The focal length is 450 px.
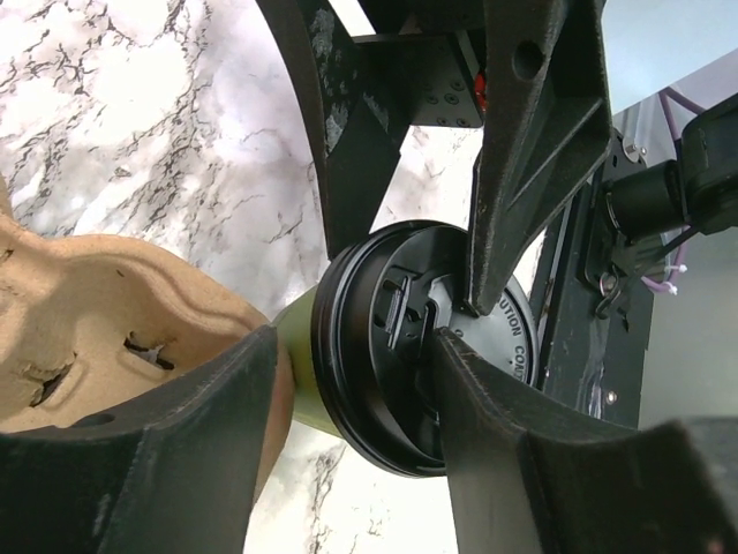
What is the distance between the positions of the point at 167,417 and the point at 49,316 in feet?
0.319

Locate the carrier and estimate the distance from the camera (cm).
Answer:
(104, 312), 16.6 cm

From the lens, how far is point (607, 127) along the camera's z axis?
0.155m

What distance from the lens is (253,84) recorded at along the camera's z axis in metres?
0.265

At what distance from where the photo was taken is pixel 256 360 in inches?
4.87

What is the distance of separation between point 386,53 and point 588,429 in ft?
0.519

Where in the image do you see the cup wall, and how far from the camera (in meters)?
(302, 372), 0.164 meters

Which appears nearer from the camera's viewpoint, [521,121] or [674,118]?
[521,121]

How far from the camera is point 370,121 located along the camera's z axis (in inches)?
7.44

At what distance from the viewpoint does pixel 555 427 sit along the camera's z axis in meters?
0.070

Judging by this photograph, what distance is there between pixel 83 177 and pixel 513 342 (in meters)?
0.203

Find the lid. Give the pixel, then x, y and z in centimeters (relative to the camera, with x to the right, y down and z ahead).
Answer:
(385,346), at (0.4, 1.9, 13.4)

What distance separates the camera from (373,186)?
0.655 feet

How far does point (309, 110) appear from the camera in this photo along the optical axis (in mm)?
171

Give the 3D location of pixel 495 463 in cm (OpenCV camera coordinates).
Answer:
(2.0, 3.0, 7.4)

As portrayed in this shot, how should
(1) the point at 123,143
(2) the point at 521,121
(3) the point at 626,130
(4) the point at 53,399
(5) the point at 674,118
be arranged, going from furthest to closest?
(5) the point at 674,118, (3) the point at 626,130, (1) the point at 123,143, (4) the point at 53,399, (2) the point at 521,121

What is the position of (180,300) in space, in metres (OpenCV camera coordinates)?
(-0.066, 0.006, 0.155)

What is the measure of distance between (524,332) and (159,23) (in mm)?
246

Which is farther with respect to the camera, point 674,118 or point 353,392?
point 674,118

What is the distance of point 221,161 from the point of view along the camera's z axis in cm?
24.5
